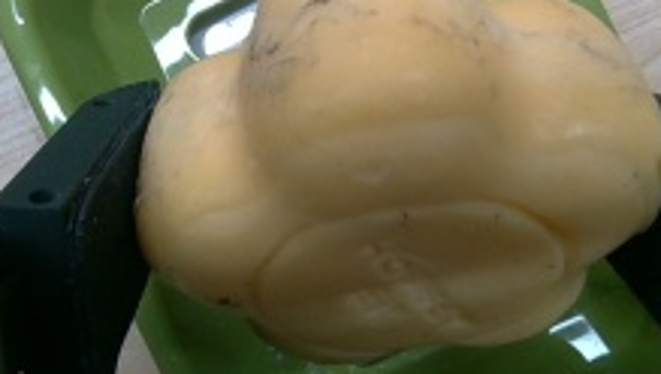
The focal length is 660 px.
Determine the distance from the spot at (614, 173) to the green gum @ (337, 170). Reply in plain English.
No green gum in view, so I can't say.
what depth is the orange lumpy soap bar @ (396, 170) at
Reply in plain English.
From where the picture was taken, the orange lumpy soap bar @ (396, 170) is about 6.2 centimetres away.
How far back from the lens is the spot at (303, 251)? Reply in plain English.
The distance from the camera to the spot at (303, 251) is 6.9 centimetres.
